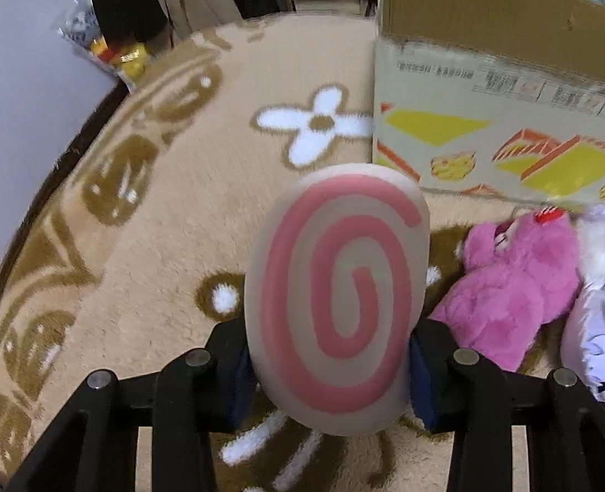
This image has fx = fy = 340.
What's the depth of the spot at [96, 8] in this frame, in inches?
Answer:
24.2 inches
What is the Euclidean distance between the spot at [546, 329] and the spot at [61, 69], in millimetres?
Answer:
1190 millimetres
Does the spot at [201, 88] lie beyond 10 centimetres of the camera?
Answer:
yes
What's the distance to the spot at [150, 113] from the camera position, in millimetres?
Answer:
319 millimetres
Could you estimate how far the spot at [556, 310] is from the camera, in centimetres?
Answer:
14.6 centimetres
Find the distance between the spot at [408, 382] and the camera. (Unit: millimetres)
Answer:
89 millimetres
